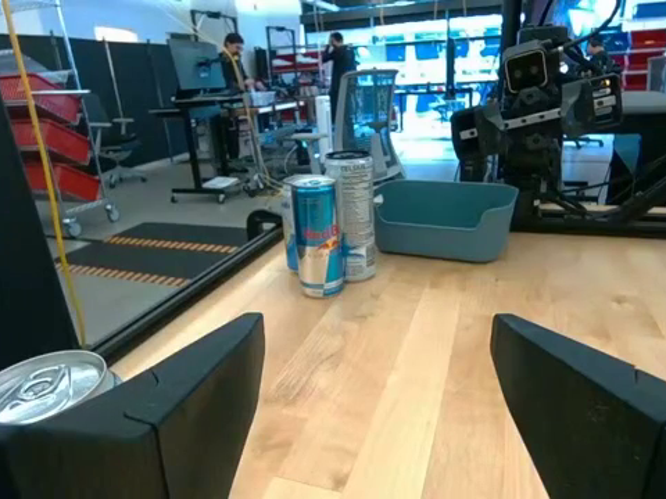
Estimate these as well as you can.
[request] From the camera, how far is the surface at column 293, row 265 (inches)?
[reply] About 25.2 in from the camera.
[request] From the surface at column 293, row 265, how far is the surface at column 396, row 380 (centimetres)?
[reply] 27.7 cm or so.
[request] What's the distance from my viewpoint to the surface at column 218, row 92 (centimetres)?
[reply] It's 397.8 cm away.
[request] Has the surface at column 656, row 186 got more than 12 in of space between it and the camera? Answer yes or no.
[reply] yes
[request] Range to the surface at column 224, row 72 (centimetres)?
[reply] It's 400.6 cm away.
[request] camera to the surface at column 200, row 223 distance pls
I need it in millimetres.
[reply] I'd say 3559 mm.
